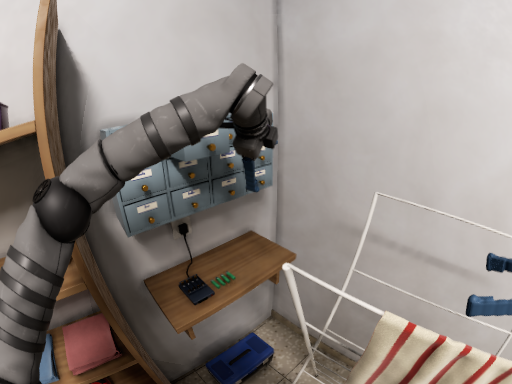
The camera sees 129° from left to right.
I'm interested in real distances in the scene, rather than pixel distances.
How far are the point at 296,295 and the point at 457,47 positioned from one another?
89.8 cm

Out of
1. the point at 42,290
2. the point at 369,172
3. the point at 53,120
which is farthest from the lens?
the point at 369,172

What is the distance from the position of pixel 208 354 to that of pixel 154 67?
5.288ft

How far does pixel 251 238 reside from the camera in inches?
43.49

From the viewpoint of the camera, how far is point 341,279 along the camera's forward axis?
1.066 meters

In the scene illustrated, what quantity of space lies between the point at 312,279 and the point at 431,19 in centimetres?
90.7

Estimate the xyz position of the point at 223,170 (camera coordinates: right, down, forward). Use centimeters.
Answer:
(-10.6, -7.0, 73.5)

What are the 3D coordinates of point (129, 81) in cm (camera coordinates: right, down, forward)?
(-40.2, -35.2, 58.5)

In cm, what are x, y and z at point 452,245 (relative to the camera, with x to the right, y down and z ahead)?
(74.9, 20.4, 61.9)

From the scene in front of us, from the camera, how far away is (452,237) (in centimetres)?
61.7

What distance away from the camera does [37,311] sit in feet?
0.507

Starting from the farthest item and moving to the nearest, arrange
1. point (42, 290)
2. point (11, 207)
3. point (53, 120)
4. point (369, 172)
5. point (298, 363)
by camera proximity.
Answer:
point (298, 363)
point (369, 172)
point (11, 207)
point (53, 120)
point (42, 290)

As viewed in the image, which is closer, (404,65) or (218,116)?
(218,116)

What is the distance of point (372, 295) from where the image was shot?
3.086ft

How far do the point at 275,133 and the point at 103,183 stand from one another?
308 millimetres

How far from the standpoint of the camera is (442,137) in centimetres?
58.0

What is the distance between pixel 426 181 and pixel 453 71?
16.21 inches

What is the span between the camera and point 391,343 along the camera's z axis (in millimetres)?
214

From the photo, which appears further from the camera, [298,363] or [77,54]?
[298,363]

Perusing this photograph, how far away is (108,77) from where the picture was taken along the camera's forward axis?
0.533 meters

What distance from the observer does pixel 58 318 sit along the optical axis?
0.539 meters

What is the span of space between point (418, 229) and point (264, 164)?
671 millimetres
